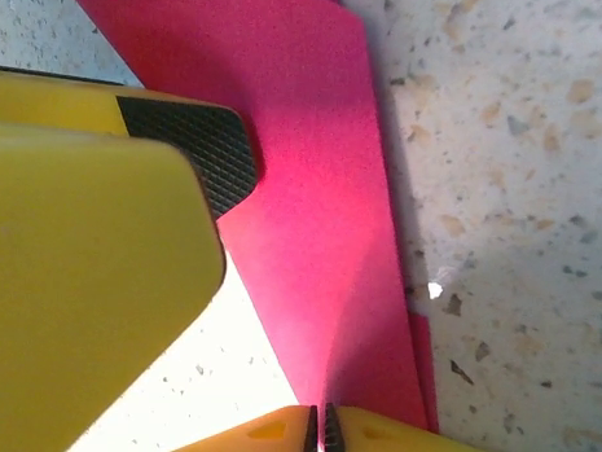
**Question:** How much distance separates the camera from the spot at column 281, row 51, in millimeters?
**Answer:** 80 millimeters

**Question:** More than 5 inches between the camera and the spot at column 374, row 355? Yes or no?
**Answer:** no

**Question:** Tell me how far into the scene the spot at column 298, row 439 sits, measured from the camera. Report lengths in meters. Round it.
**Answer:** 0.07 meters

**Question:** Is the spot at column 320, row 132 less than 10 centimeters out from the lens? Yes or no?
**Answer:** yes

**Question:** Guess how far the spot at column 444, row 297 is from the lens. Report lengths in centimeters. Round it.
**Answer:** 7 centimeters

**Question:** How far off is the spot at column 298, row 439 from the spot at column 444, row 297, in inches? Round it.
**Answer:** 1 inch

